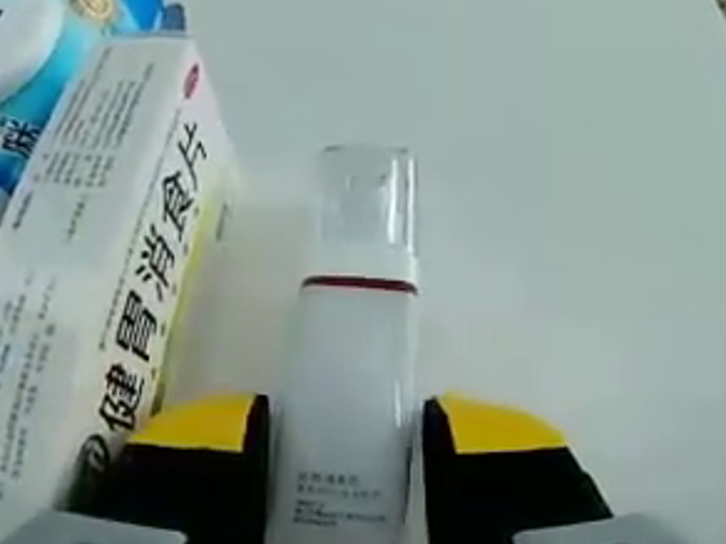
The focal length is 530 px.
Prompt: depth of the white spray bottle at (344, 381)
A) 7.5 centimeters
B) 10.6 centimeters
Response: B

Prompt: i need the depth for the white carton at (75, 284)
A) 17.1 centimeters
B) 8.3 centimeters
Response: B

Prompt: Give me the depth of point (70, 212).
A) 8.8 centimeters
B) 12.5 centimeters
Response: A

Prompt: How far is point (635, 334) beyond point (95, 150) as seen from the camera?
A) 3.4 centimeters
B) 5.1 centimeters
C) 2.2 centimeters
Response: B

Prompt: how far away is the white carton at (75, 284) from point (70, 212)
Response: 1.5 centimeters

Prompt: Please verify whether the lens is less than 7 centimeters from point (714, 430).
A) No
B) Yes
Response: A

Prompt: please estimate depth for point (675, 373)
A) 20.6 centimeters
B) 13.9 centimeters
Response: B

